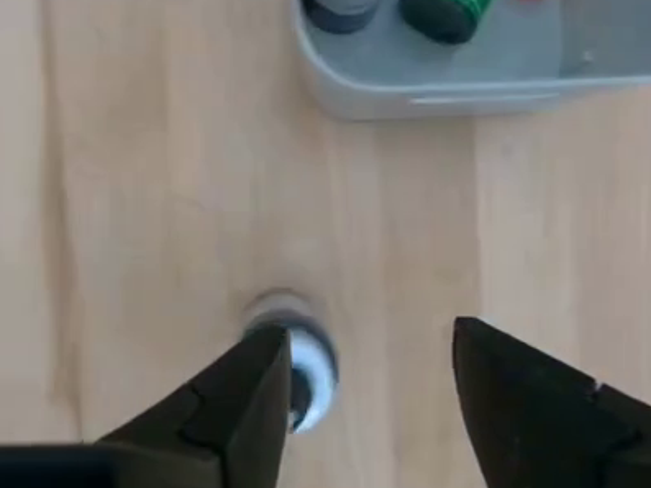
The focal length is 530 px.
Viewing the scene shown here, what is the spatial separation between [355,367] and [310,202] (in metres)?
0.08

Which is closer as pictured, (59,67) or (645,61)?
(645,61)

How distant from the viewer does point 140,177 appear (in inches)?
9.15

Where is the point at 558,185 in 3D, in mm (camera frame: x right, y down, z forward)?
(110, -28, 251)

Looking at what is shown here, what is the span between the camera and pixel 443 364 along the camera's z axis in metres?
0.25

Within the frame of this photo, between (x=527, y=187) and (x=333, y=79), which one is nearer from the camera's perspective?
(x=333, y=79)

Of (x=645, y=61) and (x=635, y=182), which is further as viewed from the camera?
(x=635, y=182)

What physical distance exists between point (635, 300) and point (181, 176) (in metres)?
0.22

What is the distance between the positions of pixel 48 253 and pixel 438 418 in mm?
192

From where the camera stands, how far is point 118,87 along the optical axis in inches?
9.05

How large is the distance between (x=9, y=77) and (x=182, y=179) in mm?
85

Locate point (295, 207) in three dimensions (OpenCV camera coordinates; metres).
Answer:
(-0.013, -0.017, 0.240)

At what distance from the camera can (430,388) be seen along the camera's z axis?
0.817 ft

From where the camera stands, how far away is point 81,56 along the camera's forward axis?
0.23 m

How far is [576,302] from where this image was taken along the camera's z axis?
0.25 meters

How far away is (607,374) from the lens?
0.26 m

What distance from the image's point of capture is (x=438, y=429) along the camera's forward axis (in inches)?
9.84

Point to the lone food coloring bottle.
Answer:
[292, 357]
